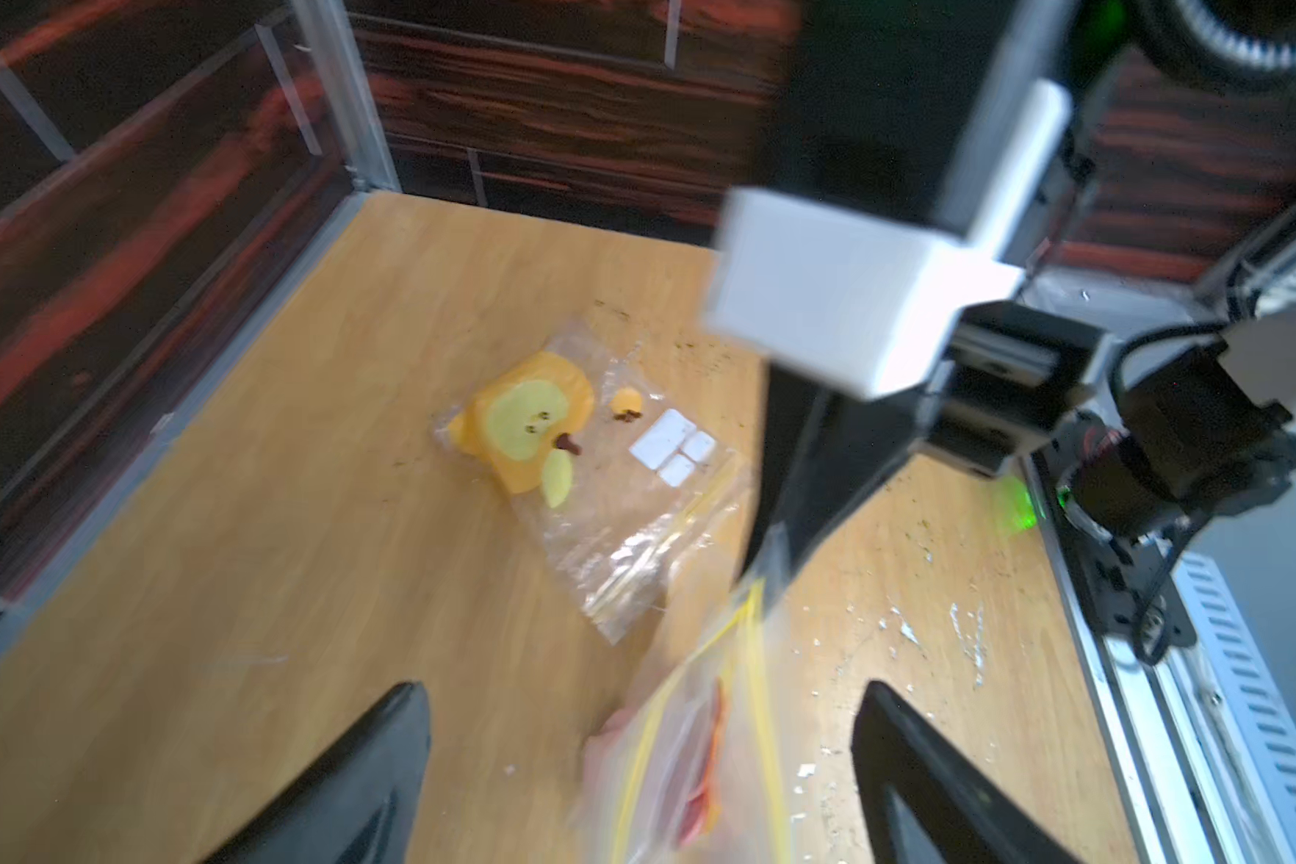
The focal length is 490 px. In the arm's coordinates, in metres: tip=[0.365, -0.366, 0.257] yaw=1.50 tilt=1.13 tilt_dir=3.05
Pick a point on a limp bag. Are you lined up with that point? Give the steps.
Limp bag: pixel (621, 483)
Going straight down, the gripper lands at: (610, 795)
Error right in the picture ≈ 0.004 m
Error up in the picture ≈ 0.193 m
Picture right, in the arm's axes = (cos(yaw), sin(yaw)) = (cos(1.50), sin(1.50)) = (0.071, 0.997)
Picture up, in the arm's axes = (-sin(yaw), cos(yaw)) = (-0.997, 0.071)
Move = error right × picture right + error up × picture up = 0.004 × (0.071, 0.997) + 0.193 × (-0.997, 0.071) = (-0.192, 0.018) m
Goal = tip + move = (0.365, -0.366) + (-0.192, 0.018) = (0.173, -0.348) m
Length of the move = √((-0.192)² + 0.018²) = 0.193 m
Lined up (within 0.02 m)? 0.193 ≥ 0.02, so no
